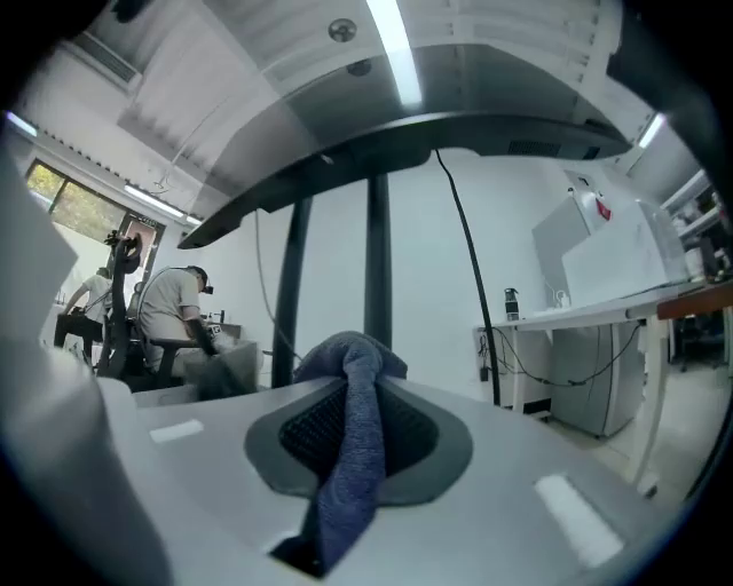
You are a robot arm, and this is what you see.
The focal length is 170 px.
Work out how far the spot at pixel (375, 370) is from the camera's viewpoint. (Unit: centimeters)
~9.7 centimeters
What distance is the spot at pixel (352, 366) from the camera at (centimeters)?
~9.7 centimeters
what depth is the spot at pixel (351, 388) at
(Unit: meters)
~0.089 meters
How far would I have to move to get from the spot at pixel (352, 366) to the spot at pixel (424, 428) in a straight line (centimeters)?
~5.3 centimeters
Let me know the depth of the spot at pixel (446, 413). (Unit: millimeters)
~56 millimeters
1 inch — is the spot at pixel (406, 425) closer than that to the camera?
no
